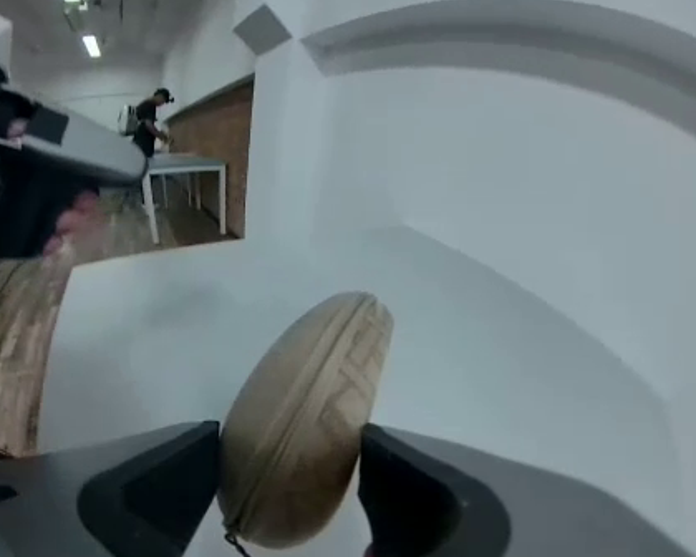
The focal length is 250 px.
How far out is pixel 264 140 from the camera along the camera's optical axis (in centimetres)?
123.5

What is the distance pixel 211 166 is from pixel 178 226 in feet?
2.982

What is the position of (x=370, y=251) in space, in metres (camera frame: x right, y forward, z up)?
(0.059, 0.658, 0.071)

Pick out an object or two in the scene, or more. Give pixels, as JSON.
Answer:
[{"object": "tan oval glasses case", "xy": [307, 411]}]

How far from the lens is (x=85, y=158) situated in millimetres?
81

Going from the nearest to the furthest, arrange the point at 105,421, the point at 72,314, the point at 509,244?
the point at 105,421
the point at 72,314
the point at 509,244

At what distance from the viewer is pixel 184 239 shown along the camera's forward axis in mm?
2180

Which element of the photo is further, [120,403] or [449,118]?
[449,118]

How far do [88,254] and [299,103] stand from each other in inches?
91.58

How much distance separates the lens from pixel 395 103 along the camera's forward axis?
0.876 m

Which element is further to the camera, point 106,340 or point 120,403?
point 106,340

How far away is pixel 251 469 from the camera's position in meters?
0.061

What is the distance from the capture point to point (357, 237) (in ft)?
2.377

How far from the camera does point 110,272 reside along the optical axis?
1.027 feet

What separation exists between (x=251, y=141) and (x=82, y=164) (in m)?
1.544

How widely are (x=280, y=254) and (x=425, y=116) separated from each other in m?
0.723

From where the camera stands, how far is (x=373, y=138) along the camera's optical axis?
984 mm

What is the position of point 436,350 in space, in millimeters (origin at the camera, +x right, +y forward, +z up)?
(135, 367, -105)
